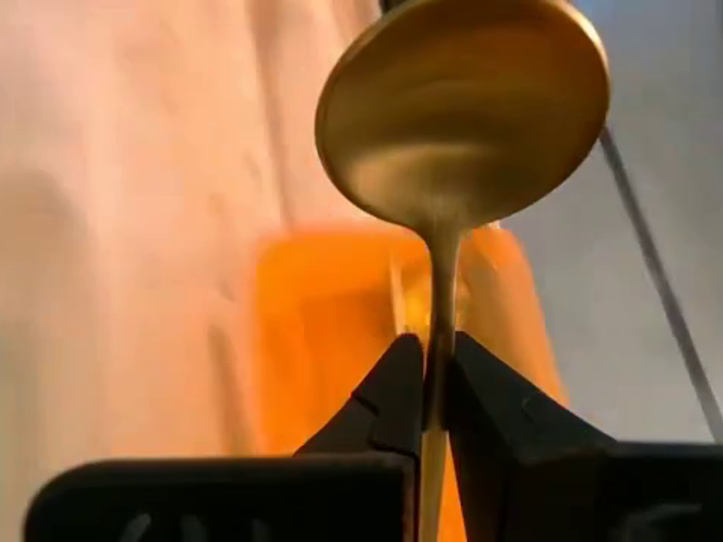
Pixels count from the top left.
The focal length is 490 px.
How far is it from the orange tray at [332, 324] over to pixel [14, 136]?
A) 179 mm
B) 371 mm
A) 179 mm
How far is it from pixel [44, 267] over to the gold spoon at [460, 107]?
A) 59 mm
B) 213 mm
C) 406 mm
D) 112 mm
B) 213 mm
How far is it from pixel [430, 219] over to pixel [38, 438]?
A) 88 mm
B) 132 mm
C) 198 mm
C) 198 mm
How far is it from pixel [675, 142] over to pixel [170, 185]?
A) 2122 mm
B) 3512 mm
A) 2122 mm
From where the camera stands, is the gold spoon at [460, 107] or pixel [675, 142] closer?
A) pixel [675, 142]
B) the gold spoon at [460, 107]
B) the gold spoon at [460, 107]
